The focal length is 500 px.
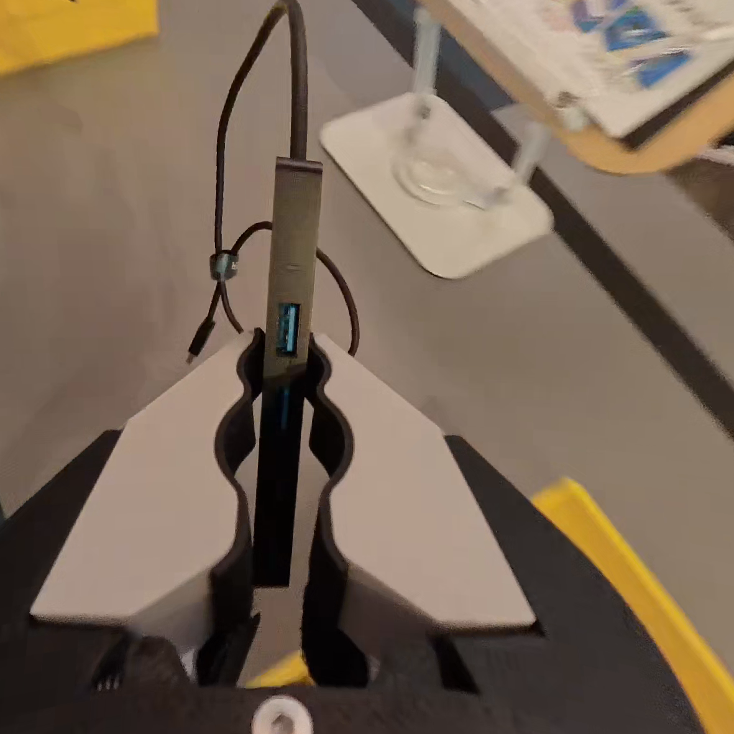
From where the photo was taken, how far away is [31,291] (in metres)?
0.386

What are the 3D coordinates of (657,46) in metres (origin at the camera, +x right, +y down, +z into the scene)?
(0.174, -0.201, 0.364)

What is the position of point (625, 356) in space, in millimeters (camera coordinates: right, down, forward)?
(233, -9, 528)

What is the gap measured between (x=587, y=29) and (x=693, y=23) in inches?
2.27

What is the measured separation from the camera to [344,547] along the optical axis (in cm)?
7.2

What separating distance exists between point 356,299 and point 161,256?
0.184m

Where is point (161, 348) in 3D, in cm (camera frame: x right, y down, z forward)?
(-17.7, -1.5, 39.8)

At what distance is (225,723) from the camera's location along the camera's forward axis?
0.047 metres

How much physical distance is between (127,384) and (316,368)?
317mm

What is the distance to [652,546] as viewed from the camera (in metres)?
0.448

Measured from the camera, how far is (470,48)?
405 mm

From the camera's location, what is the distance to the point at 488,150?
59.8cm

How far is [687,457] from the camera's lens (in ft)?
1.626

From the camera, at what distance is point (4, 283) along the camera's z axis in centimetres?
38.2

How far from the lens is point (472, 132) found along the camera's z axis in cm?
60.7
